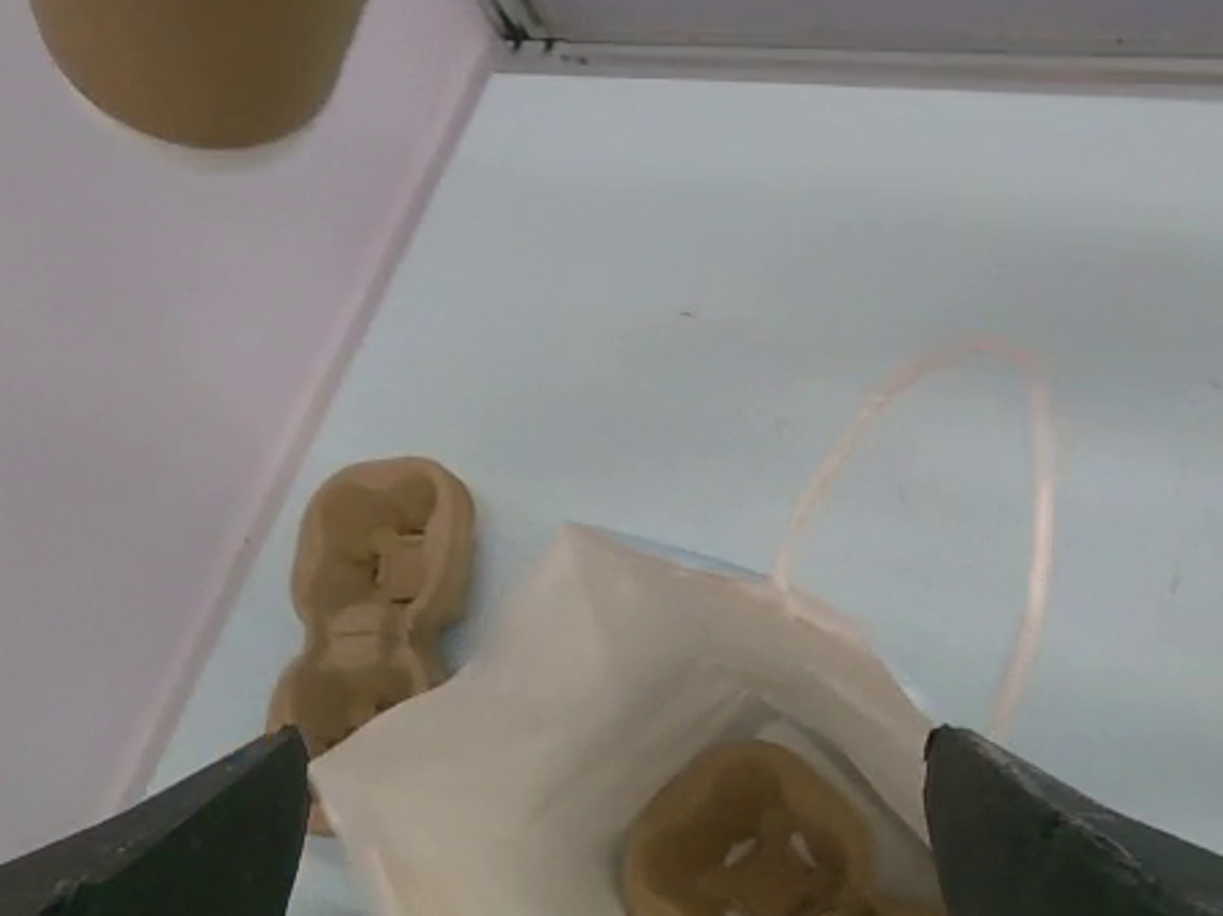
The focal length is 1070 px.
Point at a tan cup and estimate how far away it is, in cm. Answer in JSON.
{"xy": [199, 53], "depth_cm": 20.1}
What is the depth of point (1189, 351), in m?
0.519
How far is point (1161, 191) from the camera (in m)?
0.550
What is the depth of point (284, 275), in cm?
70.8
